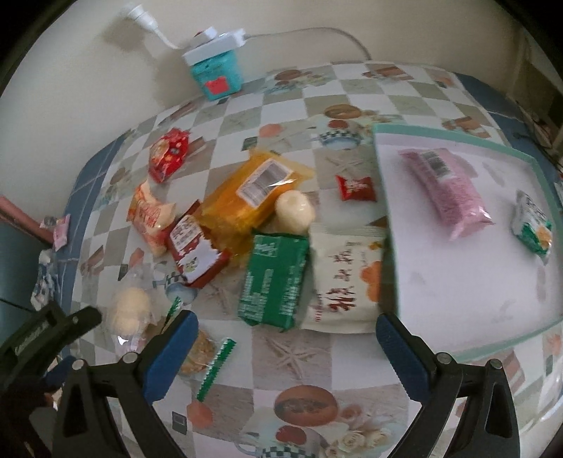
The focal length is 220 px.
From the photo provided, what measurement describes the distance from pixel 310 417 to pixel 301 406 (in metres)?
0.013

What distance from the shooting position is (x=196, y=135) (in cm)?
29.7

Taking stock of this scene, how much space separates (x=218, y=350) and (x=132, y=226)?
8.92 inches

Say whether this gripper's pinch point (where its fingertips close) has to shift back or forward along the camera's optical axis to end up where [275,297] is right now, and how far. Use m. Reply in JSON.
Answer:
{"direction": "forward", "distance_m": 0.027}

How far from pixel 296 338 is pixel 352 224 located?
0.111 m

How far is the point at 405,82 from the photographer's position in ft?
0.838

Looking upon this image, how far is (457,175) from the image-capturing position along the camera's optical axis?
0.142 meters

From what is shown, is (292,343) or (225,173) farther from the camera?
(225,173)

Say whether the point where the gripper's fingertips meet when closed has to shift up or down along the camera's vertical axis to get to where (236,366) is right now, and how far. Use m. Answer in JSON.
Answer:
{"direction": "down", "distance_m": 0.066}

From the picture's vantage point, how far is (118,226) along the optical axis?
0.268 metres

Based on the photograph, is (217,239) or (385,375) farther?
(217,239)

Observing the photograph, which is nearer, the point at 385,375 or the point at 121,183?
the point at 385,375

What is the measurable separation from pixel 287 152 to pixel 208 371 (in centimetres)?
24.2

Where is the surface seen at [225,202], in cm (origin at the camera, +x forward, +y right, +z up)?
(17.5, -5.1, 3.8)

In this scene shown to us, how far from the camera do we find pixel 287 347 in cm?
16.4

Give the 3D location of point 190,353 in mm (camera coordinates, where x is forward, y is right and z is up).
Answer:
(154, -80, -88)

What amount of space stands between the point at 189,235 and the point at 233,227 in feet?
0.172

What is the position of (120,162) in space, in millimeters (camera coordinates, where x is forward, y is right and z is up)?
(346, -362, 189)

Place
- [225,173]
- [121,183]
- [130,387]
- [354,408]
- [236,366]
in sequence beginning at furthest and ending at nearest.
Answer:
[121,183] → [225,173] → [236,366] → [354,408] → [130,387]

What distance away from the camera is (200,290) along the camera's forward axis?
0.199 meters

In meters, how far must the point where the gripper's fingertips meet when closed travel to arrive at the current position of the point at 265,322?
0.032

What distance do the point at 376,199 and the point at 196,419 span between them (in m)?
0.279

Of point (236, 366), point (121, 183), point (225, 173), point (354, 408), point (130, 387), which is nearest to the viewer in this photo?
point (130, 387)

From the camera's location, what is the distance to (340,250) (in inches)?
6.54

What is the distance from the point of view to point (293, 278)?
159 mm

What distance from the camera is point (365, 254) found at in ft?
0.523

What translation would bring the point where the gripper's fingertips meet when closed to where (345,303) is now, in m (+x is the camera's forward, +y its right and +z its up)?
(0.019, 0.042, -0.003)
